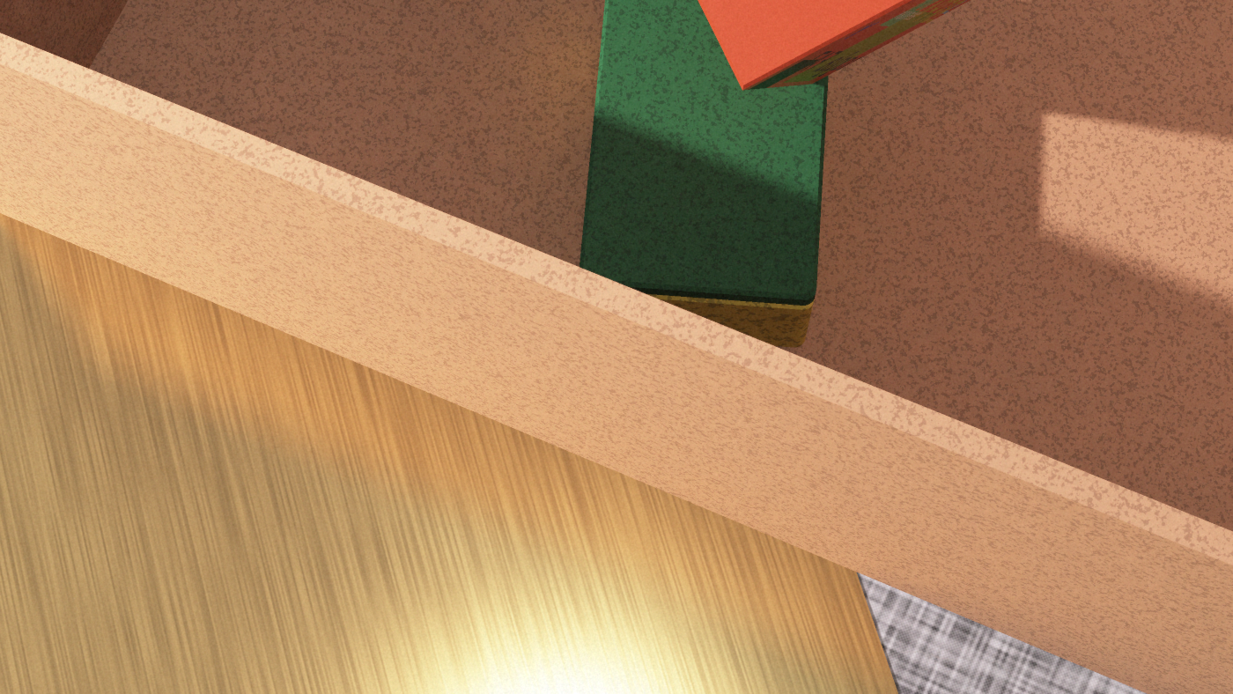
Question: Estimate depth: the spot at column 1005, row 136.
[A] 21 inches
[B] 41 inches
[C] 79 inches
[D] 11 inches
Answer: A

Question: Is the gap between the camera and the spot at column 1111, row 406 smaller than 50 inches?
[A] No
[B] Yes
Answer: B

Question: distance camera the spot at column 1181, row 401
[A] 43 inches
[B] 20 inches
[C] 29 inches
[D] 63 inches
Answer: B

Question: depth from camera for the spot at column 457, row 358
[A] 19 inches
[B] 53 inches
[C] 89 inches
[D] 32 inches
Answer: A

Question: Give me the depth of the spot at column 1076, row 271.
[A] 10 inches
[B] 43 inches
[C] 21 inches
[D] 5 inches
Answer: C

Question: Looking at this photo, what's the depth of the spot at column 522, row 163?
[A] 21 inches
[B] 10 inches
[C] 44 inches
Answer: A

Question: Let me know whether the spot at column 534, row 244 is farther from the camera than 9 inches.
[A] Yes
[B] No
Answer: A

